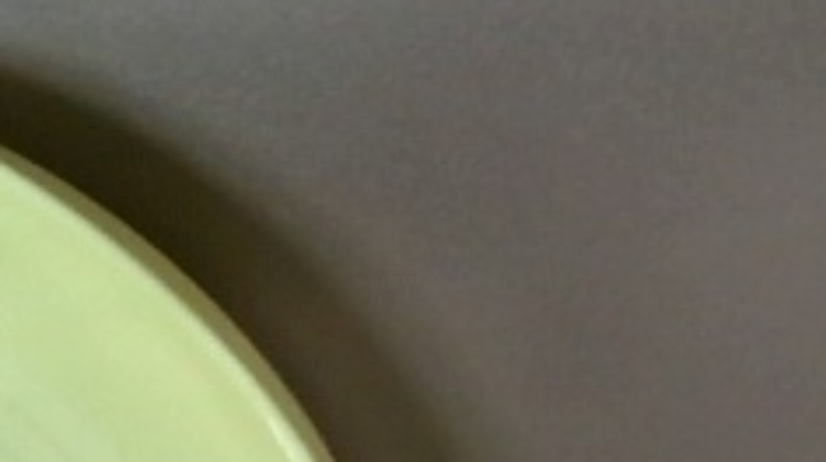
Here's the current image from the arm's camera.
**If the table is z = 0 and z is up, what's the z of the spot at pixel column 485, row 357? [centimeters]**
0.0 centimetres.

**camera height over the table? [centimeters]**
15.4 centimetres.

